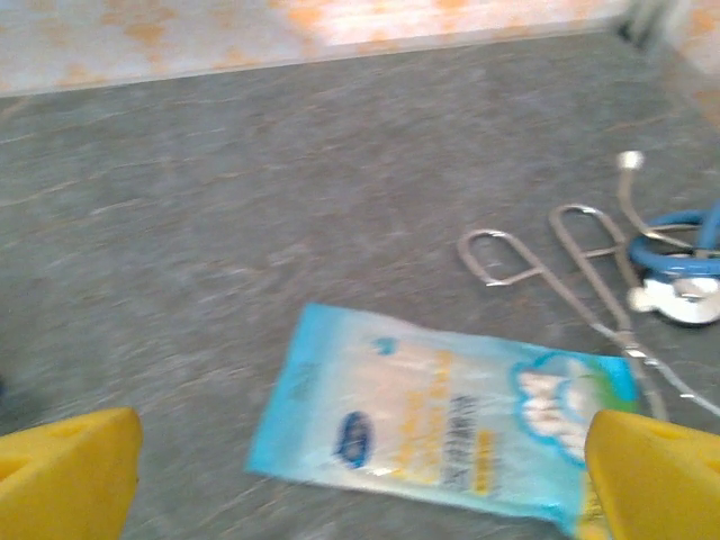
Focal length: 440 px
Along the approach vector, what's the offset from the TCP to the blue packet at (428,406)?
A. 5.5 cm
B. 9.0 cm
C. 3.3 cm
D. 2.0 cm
B
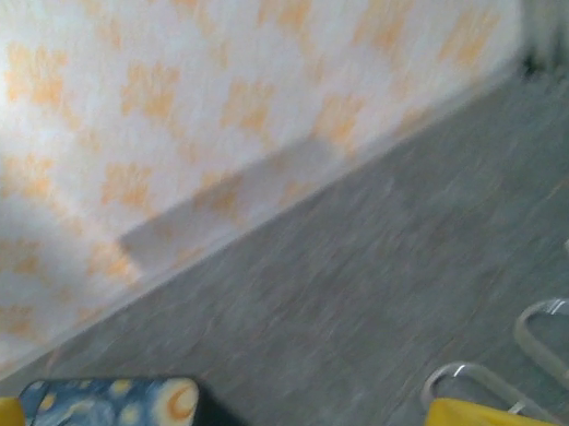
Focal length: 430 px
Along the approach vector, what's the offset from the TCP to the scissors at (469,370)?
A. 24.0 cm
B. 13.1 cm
B
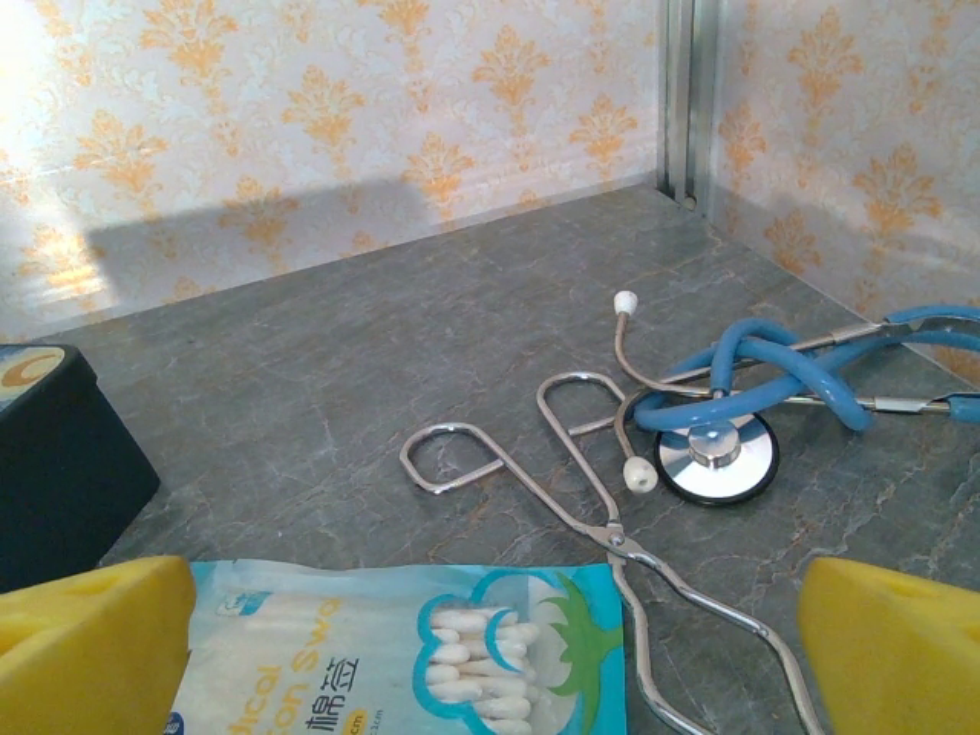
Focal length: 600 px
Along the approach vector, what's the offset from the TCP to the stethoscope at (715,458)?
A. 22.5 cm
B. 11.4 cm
B
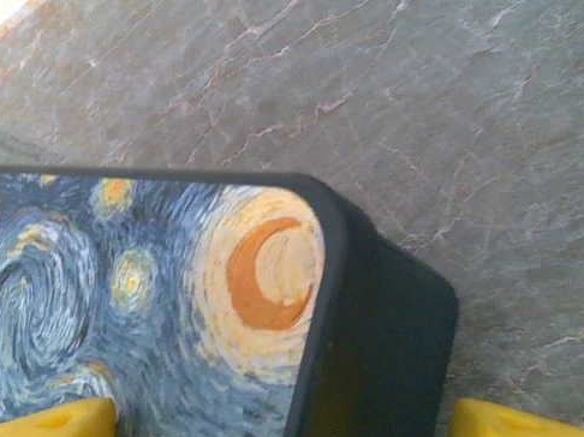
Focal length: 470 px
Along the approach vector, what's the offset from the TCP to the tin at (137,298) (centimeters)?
1.7 cm
